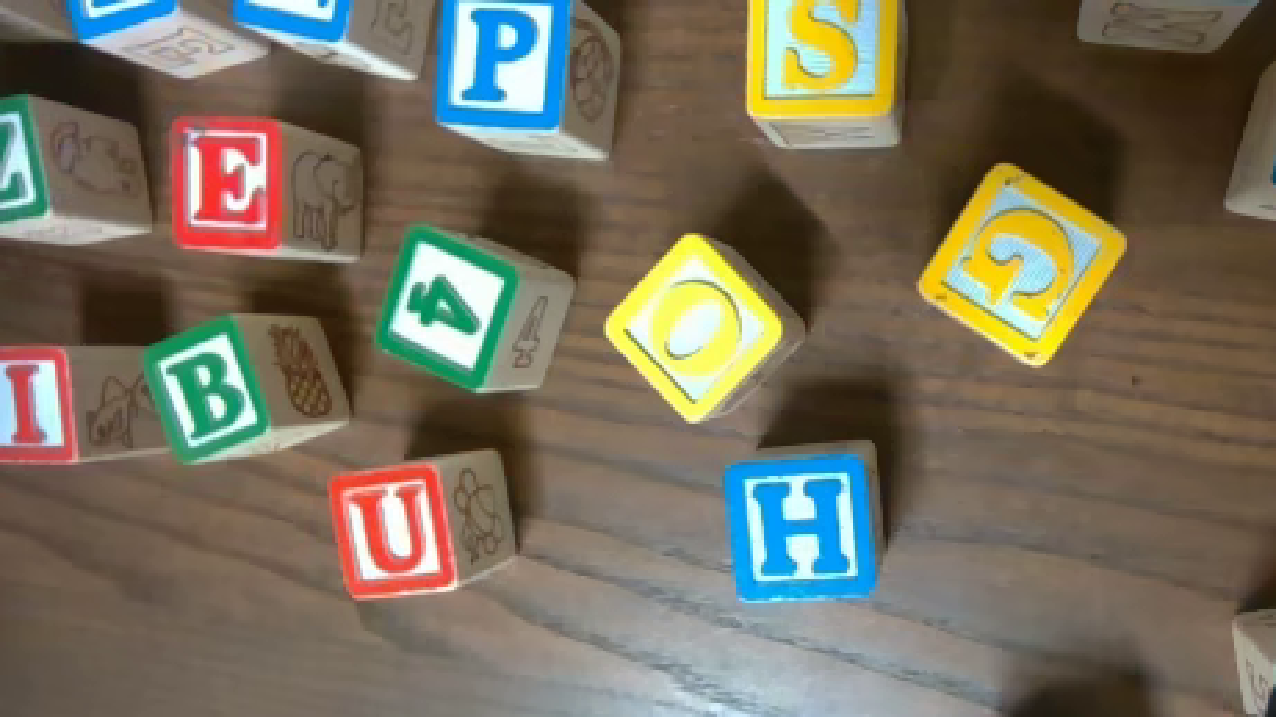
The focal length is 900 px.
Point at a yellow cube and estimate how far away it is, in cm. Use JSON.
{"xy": [1031, 253], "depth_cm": 17.5}
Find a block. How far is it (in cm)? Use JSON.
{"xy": [704, 328], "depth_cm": 19.0}
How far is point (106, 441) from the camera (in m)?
0.234
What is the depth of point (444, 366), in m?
0.203
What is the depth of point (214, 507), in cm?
25.6
